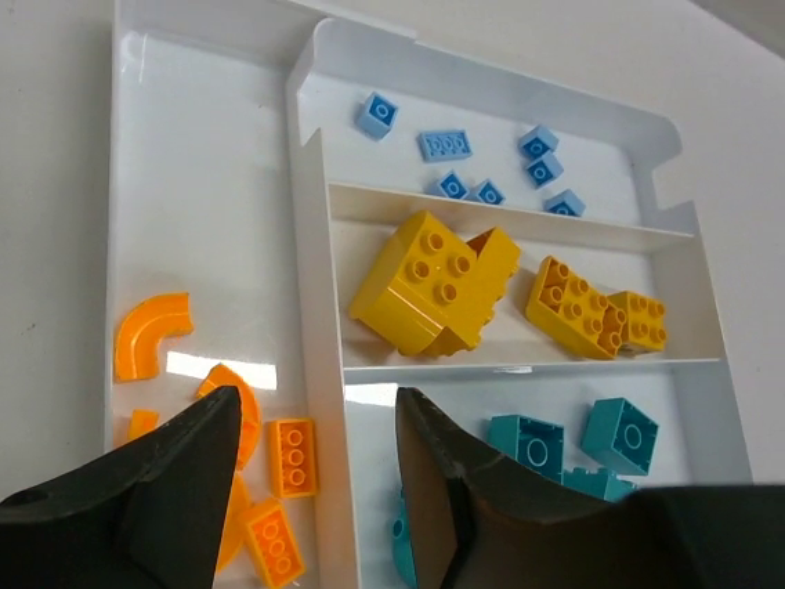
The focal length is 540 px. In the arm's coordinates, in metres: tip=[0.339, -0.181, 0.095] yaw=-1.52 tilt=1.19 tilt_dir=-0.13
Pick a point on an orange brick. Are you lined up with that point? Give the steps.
Orange brick: at (292, 436)
Going straight down, the gripper lands at: (250, 425)
Gap right in the image ≈ 0.019 m
Gap up in the image ≈ -0.003 m
Image right, in the arm's axes = (cos(yaw), sin(yaw)) = (cos(-1.52), sin(-1.52)) = (0.051, -0.999)
Image up, in the arm's axes = (-sin(yaw), cos(yaw)) = (0.999, 0.051)
Move = gap right × image right + gap up × image up = 0.019 × (0.051, -0.999) + (-0.003) × (0.999, 0.051) = (-0.002, -0.019) m
New position = tip + move = (0.339, -0.181) + (-0.002, -0.019) = (0.337, -0.200) m
Length of the move = √((-0.002)² + (-0.019)²) = 0.019 m
Lined up (within 0.02 m)? 0.019 < 0.02, so yes
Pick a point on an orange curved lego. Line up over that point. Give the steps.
Orange curved lego: at (159, 317)
Going straight down, the gripper lands at: (250, 425)
Gap right in the image ≈ -0.039 m
Gap up in the image ≈ 0.041 m
Image right, in the arm's axes = (cos(yaw), sin(yaw)) = (cos(-1.52), sin(-1.52)) = (0.051, -0.999)
Image up, in the arm's axes = (-sin(yaw), cos(yaw)) = (0.999, 0.051)
Move = gap right × image right + gap up × image up = -0.039 × (0.051, -0.999) + 0.041 × (0.999, 0.051) = (0.039, 0.041) m
New position = tip + move = (0.339, -0.181) + (0.039, 0.041) = (0.378, -0.140) m
Length of the move = √(0.039² + 0.041²) = 0.057 m
Lined up to begin with (within 0.02 m)? 0.057 ≥ 0.02, so no
